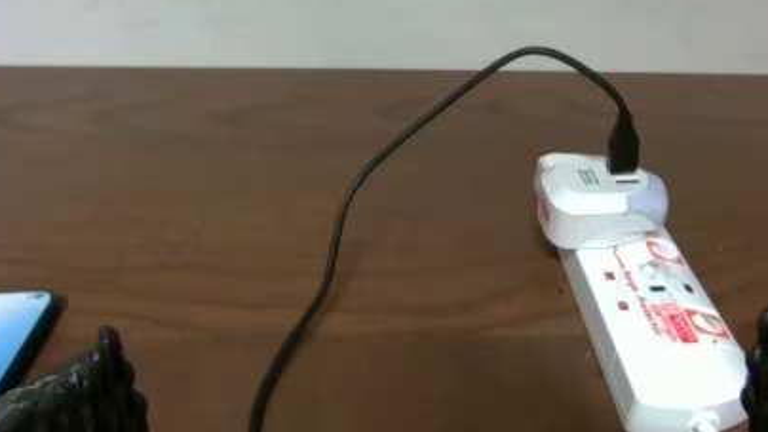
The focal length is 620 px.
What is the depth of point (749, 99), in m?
0.586
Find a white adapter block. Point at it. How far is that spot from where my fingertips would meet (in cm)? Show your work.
Where the fingertips would meet: at (426, 391), depth ≈ 9.5 cm
White adapter block: at (672, 356), depth ≈ 28.2 cm
Ahead = object depth - fingertip depth = 28.2 - 9.5 = 18.7 cm
Right of the fingertips ≈ 11.2 cm
Down from the fingertips ≈ 5.3 cm
Distance = √(ahead² + right² + down²) = √(18.7² + 11.2² + 5.3²) = 22.4 cm
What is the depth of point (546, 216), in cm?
35.3
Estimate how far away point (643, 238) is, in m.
0.351
